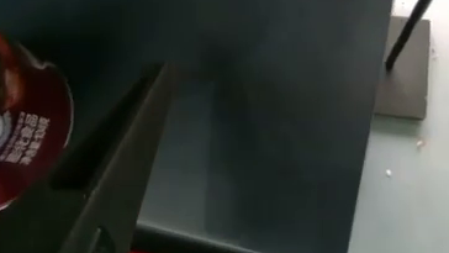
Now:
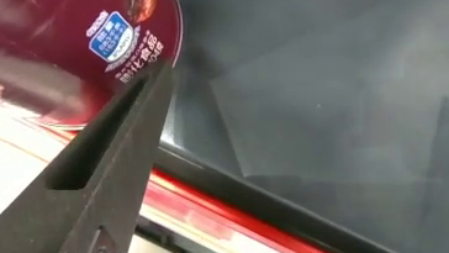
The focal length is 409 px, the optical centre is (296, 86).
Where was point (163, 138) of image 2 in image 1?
hidden
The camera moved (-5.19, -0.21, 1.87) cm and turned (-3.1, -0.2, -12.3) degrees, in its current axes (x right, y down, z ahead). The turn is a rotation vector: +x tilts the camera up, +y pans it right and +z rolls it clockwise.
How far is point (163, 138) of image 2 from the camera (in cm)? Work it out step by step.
In image 1: hidden, so can't triangulate
Depth by eye ≈ 13.9 cm
